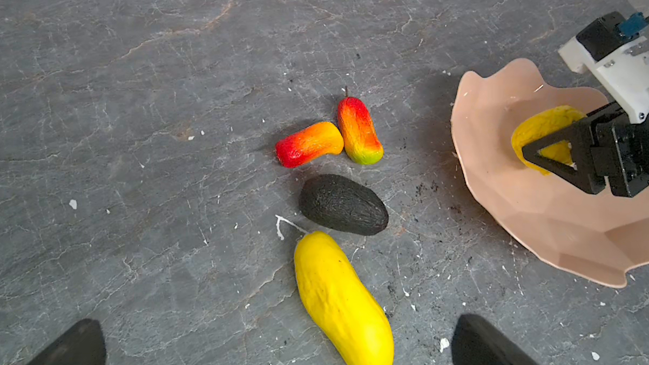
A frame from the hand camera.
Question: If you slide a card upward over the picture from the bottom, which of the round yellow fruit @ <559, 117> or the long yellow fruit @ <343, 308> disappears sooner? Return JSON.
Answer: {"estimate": "the long yellow fruit"}

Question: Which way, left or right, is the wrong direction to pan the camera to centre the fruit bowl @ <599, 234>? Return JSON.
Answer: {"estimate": "left"}

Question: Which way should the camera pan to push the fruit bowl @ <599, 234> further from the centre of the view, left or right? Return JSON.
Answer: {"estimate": "left"}

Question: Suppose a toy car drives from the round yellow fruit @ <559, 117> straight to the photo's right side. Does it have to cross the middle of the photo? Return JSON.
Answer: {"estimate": "no"}

